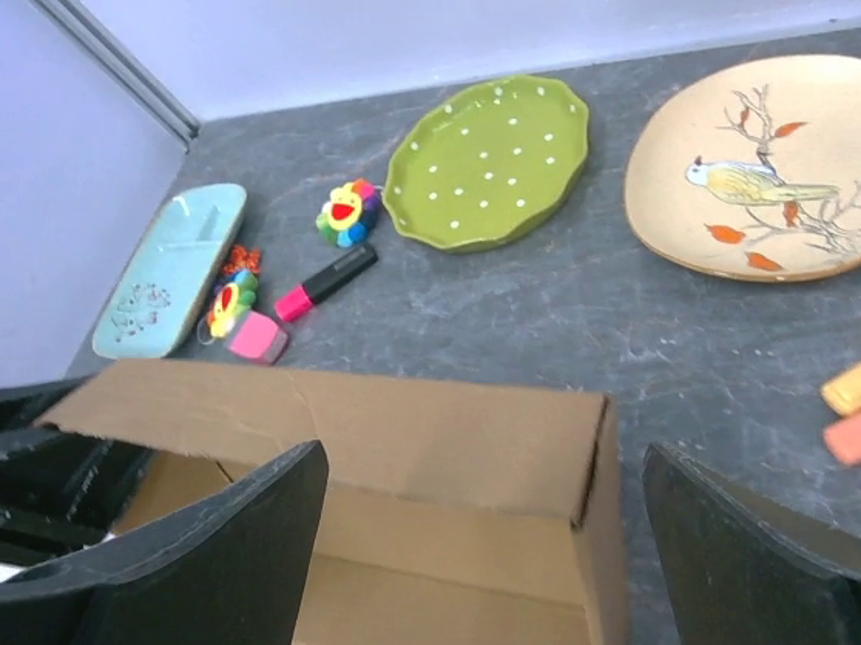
(1) Would shifting the gripper to the right, as the camera sees it, shrink its sideways misalignment with the pink eraser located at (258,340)?
Solution: no
(2) After a horizontal flip (left swapped with right), which half of the image would the bird plate located at (787,168) be in, right or left?
Solution: left
(3) If the gripper sweeps from the far left of the camera view to the far right, does it pass the pink eraser before or after passing its current position?
Solution: before
